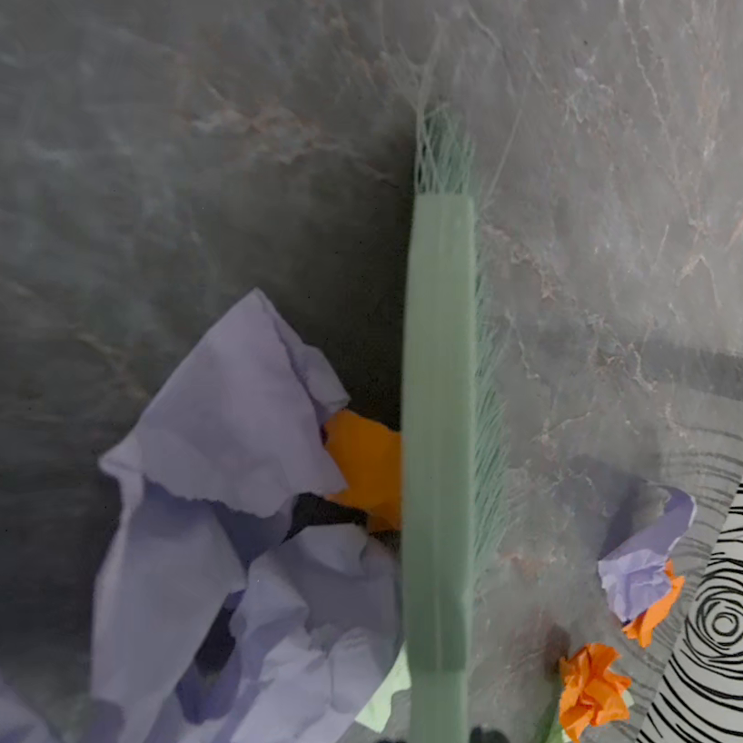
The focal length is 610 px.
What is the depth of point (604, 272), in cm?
24.0
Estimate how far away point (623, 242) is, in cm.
24.6
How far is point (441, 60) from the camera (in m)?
0.150
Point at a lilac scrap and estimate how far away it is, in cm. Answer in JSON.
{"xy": [631, 570], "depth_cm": 31.1}
